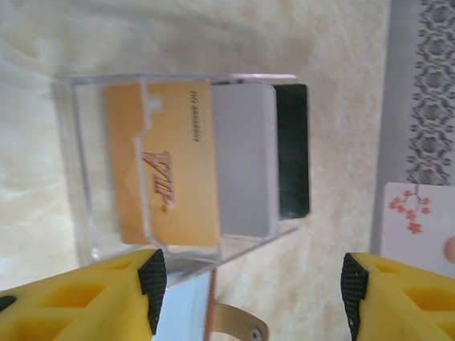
<question>Compared with the black card near 293,148, is the gripper farther left?
A: Yes B: No</question>
<answer>A: Yes</answer>
<question>Is the gripper's fingertip position short of the black card near 293,148 after moving 20 cm forward?
A: Yes B: No</question>
<answer>B: No</answer>
<question>Is the white-grey card near 245,160 farther than 16 cm from the gripper's fingertips by straight-line distance?
A: No B: Yes</question>
<answer>A: No</answer>
